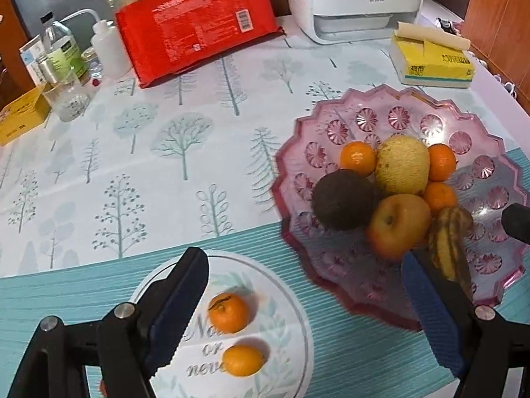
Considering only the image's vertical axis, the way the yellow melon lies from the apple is up.
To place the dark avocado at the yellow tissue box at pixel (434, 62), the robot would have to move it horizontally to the right in the image.
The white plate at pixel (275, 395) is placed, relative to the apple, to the left in this shot.
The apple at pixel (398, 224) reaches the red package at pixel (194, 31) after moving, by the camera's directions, 27 centimetres left, 29 centimetres up and 20 centimetres forward.
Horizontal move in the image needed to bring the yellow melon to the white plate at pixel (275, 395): left.
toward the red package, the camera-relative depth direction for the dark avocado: farther
